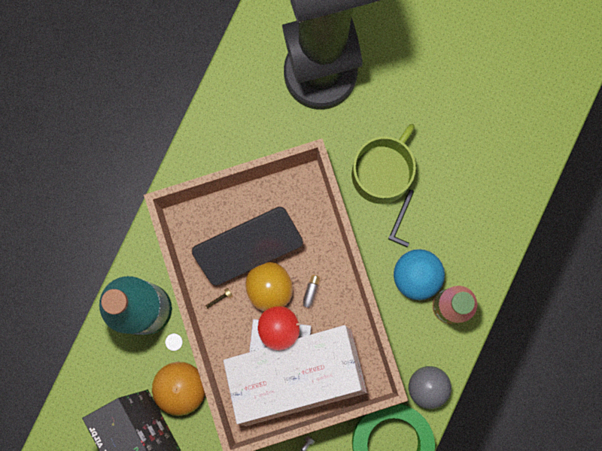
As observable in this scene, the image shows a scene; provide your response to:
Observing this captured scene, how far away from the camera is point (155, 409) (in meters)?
1.705

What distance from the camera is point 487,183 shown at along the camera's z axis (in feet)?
5.811

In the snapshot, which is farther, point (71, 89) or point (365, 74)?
point (71, 89)

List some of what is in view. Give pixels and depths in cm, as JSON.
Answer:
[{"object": "ball", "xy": [430, 387], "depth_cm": 168.0}, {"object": "coin", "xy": [174, 342], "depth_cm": 174.7}]

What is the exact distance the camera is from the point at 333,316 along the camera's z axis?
1749mm

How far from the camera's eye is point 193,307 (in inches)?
68.94

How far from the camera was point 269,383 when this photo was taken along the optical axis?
65.31 inches

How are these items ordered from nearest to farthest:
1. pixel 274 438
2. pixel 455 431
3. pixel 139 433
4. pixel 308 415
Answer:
pixel 139 433, pixel 274 438, pixel 308 415, pixel 455 431

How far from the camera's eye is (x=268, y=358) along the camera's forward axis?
166.8 cm

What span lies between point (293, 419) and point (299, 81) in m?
0.495

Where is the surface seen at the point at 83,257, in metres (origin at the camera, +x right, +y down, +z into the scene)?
(-0.446, 0.066, 2.442)

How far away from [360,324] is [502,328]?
0.752 metres

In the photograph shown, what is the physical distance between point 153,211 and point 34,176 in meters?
0.886

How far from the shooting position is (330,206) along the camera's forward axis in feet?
5.792

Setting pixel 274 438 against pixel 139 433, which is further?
pixel 274 438

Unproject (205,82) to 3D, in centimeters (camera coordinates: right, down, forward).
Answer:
(-14.3, -21.5, 178.8)

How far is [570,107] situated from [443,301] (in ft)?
1.239

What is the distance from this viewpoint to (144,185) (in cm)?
245.7
